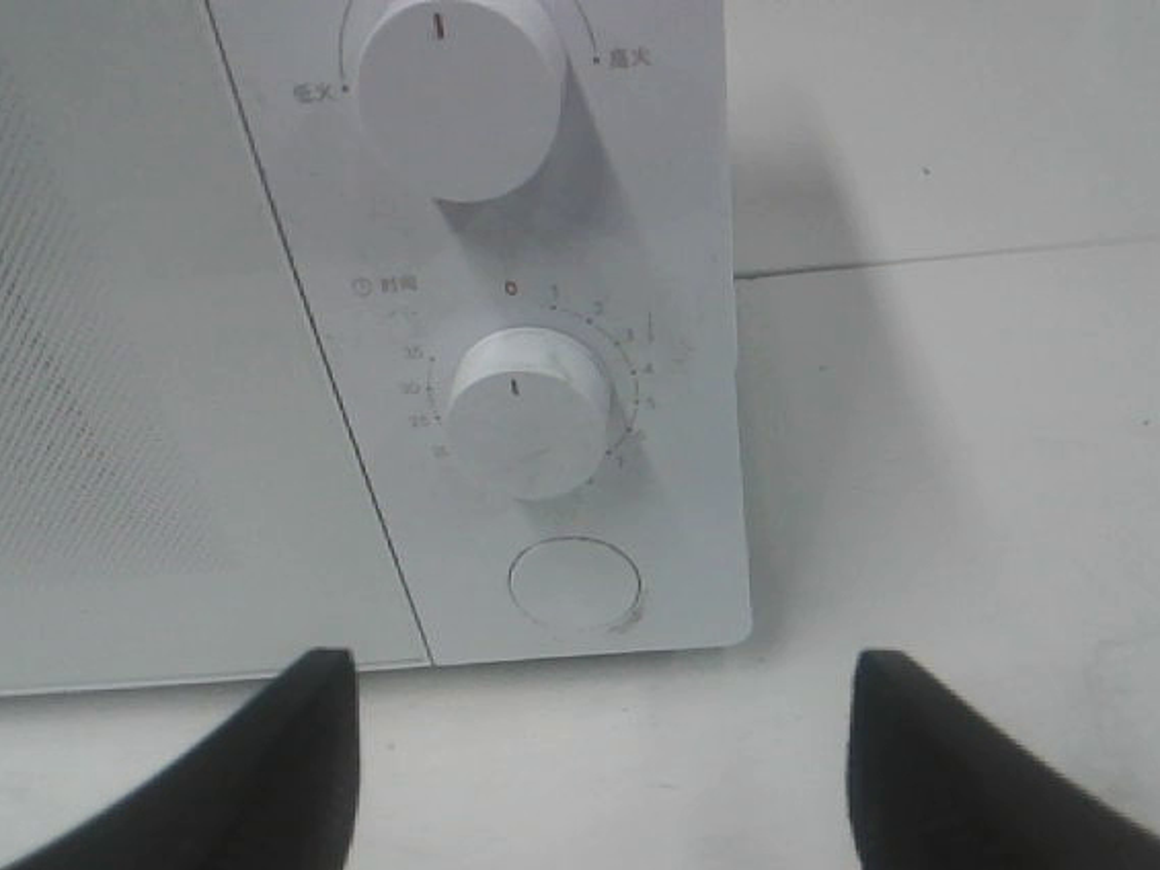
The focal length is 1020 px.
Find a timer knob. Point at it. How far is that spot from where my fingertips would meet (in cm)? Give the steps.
Where the fingertips would meet: pixel (607, 719), depth ≈ 12.0 cm
Timer knob: pixel (528, 407), depth ≈ 22.0 cm
Ahead = object depth - fingertip depth = 22.0 - 12.0 = 10.0 cm
Right of the fingertips ≈ -1.7 cm
Down from the fingertips ≈ -4.1 cm
Straight-line distance = √(ahead² + right² + down²) = √(10.0² + (-1.7)² + (-4.1)²) = 10.9 cm
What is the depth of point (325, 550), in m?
0.273
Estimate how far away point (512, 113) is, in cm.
18.3
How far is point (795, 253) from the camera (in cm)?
51.3
